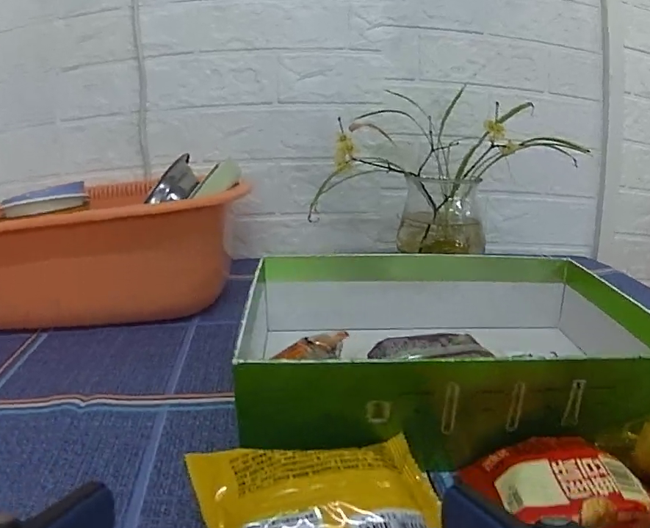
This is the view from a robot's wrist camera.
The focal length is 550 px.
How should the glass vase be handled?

Gently, keeping it upright.

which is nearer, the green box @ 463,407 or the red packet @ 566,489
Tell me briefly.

That's the red packet.

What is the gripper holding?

It doesn't appear to be holding anything; its dark fingers are open near a yellow packet.

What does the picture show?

A table with a blue checked cloth holds an open green box with packets in and in front of it, an orange basin of dishes, and a glass vase of plants against a white brick-patterned wall.

